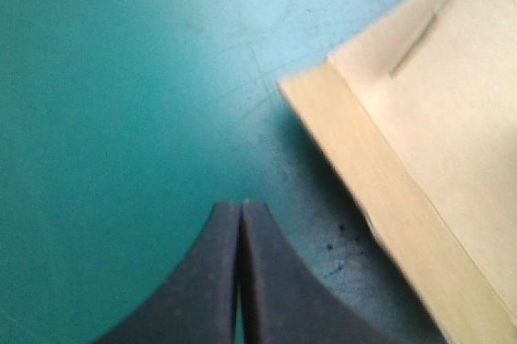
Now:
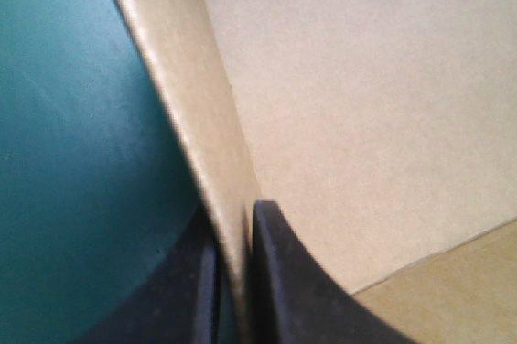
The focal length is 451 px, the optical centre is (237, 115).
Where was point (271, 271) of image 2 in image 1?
on the gripper
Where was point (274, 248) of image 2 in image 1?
on the gripper
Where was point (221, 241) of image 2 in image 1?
on the gripper
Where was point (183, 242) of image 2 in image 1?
on the gripper
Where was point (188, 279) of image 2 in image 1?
on the gripper
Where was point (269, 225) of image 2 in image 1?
on the gripper
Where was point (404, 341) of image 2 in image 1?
on the gripper
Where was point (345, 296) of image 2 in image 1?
on the gripper
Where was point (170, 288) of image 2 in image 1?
on the gripper
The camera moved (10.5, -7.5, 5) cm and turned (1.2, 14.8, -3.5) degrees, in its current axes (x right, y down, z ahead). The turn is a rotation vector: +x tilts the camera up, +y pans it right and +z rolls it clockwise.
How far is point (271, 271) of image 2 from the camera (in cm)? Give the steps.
In image 1: it moves with the camera, so can't triangulate
Estimated depth ≈ 8.3 cm
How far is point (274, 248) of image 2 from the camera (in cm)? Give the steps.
In image 1: it moves with the camera, so can't triangulate
Estimated depth ≈ 9.0 cm
